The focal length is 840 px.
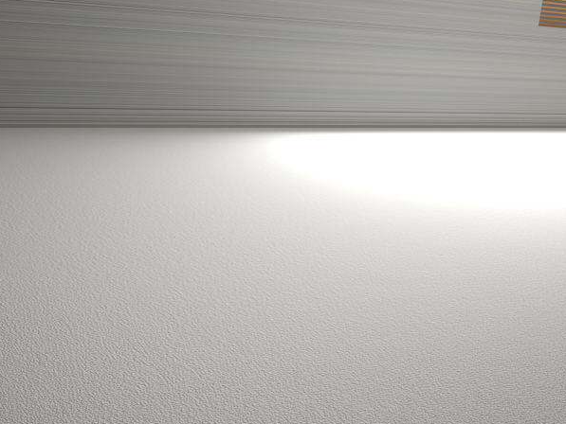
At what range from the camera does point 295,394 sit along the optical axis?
5.55 ft

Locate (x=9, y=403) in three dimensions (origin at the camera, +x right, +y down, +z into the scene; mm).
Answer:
(-486, 341, 1504)

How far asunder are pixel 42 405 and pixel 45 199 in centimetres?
131

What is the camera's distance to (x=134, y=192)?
2.93 meters

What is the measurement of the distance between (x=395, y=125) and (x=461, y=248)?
2.29 metres

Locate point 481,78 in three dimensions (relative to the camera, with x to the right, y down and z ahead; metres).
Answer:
(1.22, -0.83, 5.26)

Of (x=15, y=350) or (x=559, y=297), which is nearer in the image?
(x=15, y=350)

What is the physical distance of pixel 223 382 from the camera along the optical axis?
169 centimetres

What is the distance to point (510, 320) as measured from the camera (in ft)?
7.32

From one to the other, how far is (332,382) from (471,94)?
3805mm

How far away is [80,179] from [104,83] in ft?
3.36

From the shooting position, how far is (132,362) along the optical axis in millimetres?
1721

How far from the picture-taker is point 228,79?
427 centimetres

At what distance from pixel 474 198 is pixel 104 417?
2299 mm

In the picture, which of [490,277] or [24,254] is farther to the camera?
[490,277]

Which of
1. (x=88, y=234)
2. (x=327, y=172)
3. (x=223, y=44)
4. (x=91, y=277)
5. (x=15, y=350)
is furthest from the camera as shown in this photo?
(x=223, y=44)

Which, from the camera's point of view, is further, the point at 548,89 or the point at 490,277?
the point at 548,89

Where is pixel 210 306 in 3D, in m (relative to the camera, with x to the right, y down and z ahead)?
(-0.17, 0.23, 2.05)

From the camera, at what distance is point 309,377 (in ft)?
5.81

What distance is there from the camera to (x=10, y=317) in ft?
6.02

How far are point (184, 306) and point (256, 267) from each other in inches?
14.7

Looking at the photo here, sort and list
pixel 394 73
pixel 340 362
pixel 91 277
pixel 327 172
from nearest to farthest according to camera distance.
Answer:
pixel 340 362 → pixel 91 277 → pixel 327 172 → pixel 394 73

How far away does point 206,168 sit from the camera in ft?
11.2
